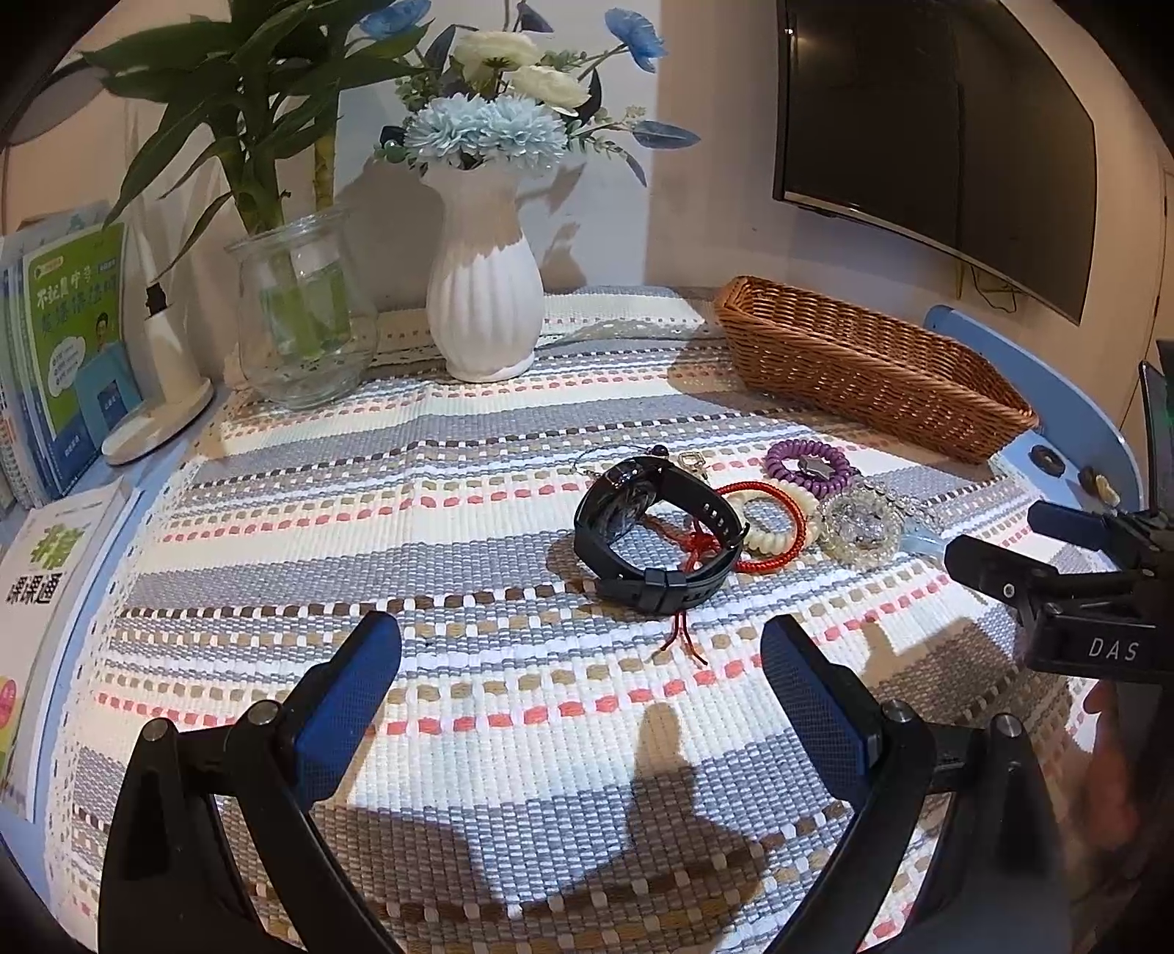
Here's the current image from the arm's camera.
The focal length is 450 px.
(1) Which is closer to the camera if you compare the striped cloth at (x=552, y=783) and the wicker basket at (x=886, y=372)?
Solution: the striped cloth
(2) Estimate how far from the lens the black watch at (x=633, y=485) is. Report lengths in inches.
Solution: 7.4 inches
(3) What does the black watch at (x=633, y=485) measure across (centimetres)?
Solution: 6.4 centimetres
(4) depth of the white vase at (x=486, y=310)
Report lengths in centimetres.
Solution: 29.6 centimetres
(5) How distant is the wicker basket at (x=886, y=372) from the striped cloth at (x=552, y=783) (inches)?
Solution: 11.9 inches
